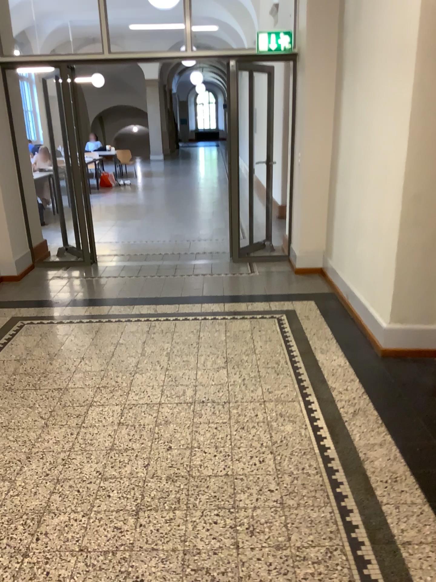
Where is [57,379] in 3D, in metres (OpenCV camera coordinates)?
(-1.02, 0.60, 3.08)

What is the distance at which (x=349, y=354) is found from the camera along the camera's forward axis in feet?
10.8

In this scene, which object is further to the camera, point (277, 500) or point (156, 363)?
point (156, 363)

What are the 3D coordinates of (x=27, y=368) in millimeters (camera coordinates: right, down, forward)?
(-1272, 560, 3238)

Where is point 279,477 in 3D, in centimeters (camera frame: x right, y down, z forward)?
(28, 87, 219)

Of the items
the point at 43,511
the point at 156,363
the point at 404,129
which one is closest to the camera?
the point at 43,511

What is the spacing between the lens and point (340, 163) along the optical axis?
451 cm

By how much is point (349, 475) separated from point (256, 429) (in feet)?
1.77

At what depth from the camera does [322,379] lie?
3.00m

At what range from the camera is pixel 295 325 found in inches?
151

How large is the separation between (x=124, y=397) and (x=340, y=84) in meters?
3.42

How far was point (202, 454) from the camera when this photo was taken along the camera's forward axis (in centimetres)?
236

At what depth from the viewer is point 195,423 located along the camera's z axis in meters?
2.61

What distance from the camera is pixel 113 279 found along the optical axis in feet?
16.2

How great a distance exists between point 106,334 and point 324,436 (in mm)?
1939

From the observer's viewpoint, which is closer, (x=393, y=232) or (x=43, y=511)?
(x=43, y=511)

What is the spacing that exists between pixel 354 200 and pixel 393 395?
1784mm

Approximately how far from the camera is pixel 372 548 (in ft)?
5.98

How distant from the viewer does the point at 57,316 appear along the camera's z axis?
4.11 m

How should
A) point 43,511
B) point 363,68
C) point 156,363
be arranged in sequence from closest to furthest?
point 43,511, point 156,363, point 363,68

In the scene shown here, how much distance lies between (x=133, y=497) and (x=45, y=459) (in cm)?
54

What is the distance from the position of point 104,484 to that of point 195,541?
53 cm

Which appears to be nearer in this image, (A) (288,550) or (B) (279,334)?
(A) (288,550)
